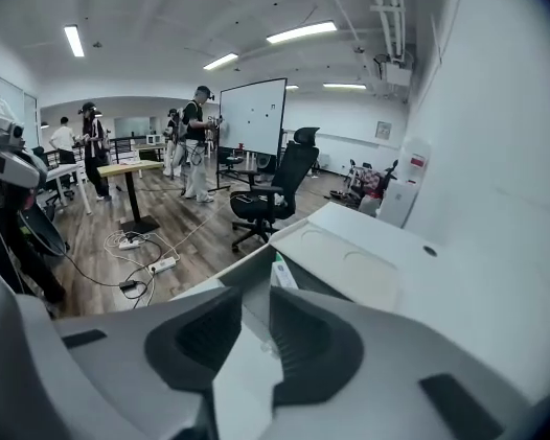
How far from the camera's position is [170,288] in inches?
37.47

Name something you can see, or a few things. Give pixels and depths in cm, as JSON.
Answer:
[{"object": "bandage box", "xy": [283, 275], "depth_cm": 23.2}, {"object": "whiteboard", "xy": [253, 116], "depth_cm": 172.4}]

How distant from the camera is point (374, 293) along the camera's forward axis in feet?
0.734

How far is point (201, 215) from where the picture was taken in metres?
1.899

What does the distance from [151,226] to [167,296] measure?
0.981 metres

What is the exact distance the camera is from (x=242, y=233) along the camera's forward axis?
171.0 centimetres

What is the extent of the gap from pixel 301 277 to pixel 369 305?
127mm

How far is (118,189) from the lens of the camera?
7.254ft

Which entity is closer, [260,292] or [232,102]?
[260,292]

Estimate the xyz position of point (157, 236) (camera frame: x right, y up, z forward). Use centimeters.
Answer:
(-122.3, -19.3, 138.6)

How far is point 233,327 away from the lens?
0.093 m

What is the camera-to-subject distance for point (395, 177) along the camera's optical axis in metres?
1.546

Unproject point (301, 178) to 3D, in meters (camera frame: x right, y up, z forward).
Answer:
(0.222, 0.339, 1.261)

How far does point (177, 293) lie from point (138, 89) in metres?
5.169

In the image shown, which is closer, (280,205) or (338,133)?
(280,205)

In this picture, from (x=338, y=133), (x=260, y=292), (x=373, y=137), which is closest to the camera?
(x=260, y=292)

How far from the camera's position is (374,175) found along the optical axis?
2804mm

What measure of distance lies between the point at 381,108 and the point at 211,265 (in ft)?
20.156
